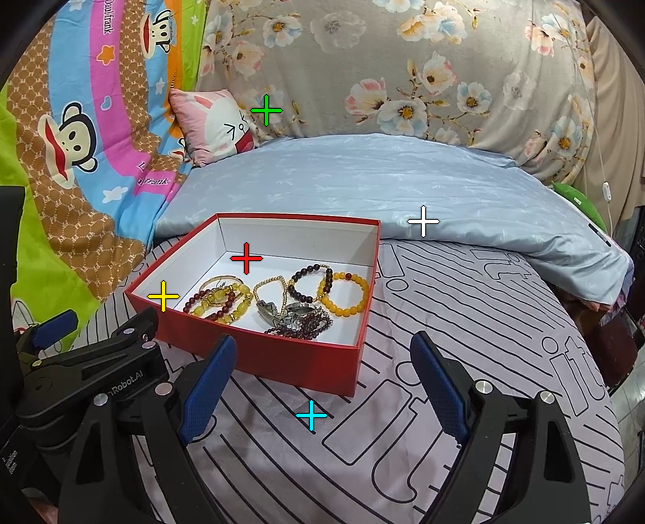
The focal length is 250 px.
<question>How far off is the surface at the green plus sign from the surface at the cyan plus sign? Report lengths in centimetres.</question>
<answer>115.7 centimeters</answer>
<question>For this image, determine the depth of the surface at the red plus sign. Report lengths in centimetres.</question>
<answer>34.5 centimeters</answer>
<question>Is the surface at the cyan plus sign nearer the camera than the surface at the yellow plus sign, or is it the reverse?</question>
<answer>the surface at the cyan plus sign</answer>
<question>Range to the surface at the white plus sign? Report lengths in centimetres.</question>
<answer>34.8 centimeters</answer>
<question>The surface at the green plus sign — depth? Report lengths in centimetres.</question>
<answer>93.3 centimeters</answer>
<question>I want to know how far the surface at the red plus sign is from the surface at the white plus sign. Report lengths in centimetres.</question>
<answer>26.6 centimeters</answer>
